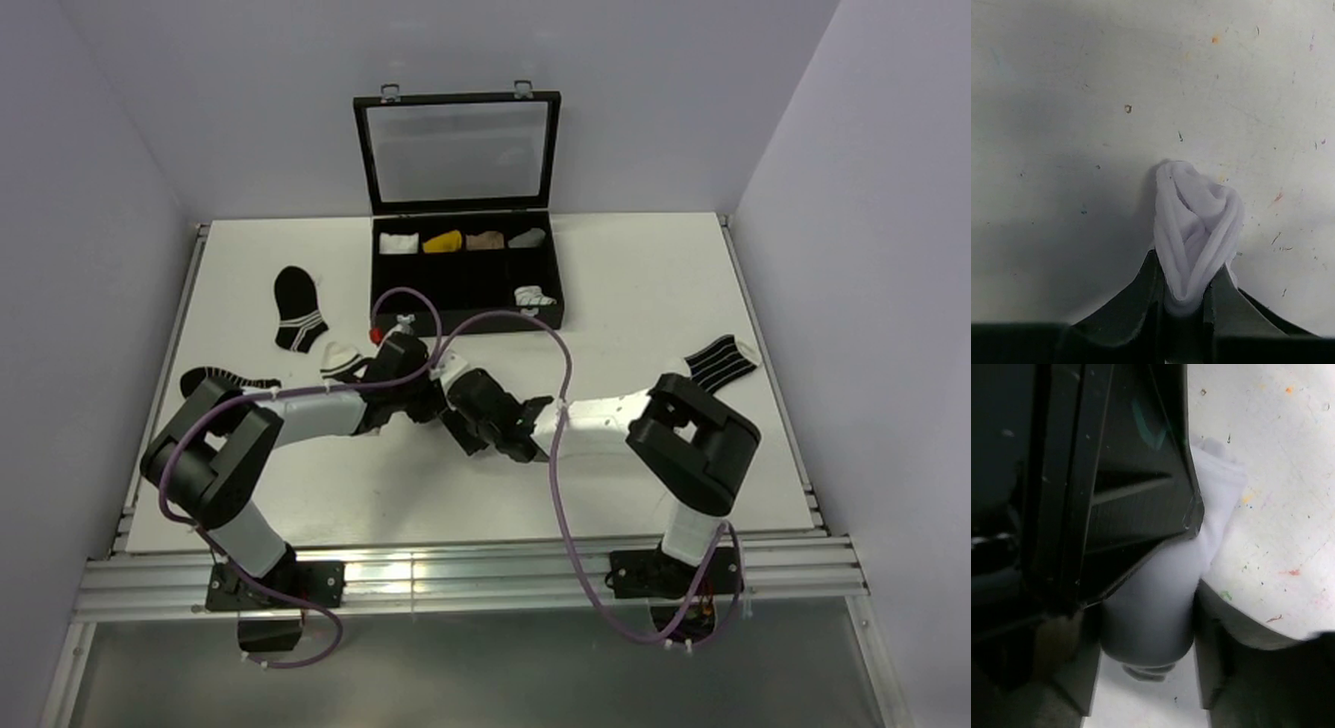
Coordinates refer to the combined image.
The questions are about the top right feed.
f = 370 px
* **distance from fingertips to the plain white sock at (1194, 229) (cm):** 1.8
